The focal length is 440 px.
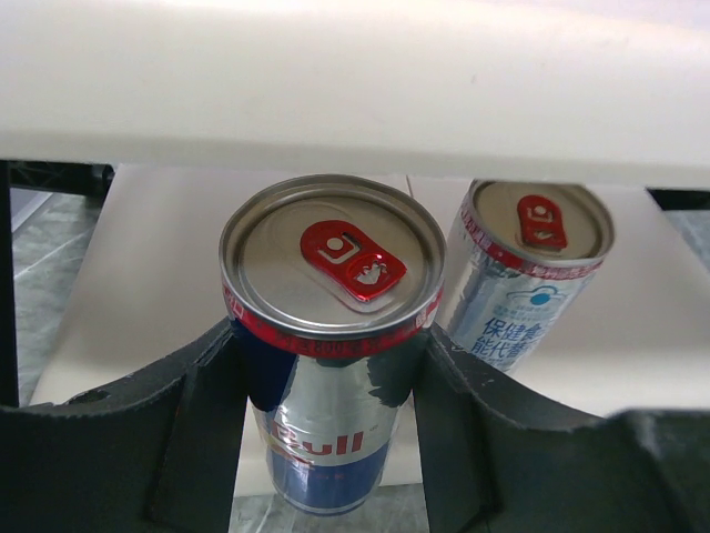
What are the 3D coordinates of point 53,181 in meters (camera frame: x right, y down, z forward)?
(-0.196, -0.057, 0.281)

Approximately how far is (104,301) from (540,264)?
0.243 meters

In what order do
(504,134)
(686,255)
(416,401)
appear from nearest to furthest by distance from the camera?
(504,134), (416,401), (686,255)

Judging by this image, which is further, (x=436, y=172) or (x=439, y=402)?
(x=439, y=402)

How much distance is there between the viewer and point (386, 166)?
0.223 feet

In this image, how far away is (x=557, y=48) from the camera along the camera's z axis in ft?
0.213

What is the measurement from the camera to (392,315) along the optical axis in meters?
0.088

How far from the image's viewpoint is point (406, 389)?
0.384 feet

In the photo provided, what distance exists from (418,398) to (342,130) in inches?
3.47

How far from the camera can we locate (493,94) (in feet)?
0.216

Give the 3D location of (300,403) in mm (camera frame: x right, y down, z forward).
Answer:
(-13, 32, 104)

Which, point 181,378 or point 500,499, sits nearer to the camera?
point 500,499

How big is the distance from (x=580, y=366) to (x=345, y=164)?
0.856 feet

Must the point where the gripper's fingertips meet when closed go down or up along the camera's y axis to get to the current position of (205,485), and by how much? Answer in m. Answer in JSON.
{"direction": "down", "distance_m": 0.029}

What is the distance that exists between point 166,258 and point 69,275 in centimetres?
7.3

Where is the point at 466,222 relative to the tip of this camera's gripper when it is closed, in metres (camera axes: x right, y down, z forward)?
(0.045, -0.034, 0.003)

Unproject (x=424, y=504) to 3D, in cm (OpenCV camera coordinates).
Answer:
(3.8, 12.6, 23.1)

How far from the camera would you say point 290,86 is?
0.062m

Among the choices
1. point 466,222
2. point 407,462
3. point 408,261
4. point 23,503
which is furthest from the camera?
point 407,462

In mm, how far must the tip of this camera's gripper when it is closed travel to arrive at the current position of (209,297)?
148

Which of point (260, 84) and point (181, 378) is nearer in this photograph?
point (260, 84)

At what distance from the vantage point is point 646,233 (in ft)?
1.188

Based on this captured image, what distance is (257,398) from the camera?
4.60 inches

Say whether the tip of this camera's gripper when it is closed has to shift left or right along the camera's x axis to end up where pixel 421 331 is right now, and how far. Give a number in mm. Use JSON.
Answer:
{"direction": "right", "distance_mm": 21}

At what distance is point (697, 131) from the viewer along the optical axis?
0.239ft

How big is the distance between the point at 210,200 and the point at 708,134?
0.994 ft
